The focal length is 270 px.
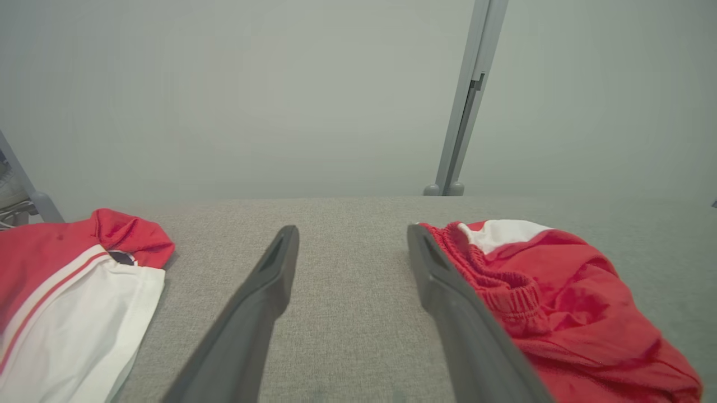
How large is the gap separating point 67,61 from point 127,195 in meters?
0.28

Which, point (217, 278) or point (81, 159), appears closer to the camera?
point (217, 278)

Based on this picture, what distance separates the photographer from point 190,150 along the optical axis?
0.59m

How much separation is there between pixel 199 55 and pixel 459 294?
62.4 cm

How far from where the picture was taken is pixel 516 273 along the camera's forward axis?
18.6cm

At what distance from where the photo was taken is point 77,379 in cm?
15.4

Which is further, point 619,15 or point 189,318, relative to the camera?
point 619,15

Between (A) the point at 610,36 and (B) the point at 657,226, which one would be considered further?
(A) the point at 610,36

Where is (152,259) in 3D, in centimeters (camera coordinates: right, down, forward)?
(-18.7, 4.1, 24.4)

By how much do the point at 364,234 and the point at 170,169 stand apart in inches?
21.27

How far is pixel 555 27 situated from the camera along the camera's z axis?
1.795ft

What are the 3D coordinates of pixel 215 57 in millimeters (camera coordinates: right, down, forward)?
(-270, -295, 507)

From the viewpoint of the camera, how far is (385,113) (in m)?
0.60

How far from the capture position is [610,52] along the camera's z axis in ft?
1.90

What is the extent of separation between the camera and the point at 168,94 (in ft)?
1.74

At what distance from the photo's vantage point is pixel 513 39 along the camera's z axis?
55.5 cm

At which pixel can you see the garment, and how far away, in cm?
(560,290), 20.1 cm

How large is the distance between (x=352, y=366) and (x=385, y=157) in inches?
21.06
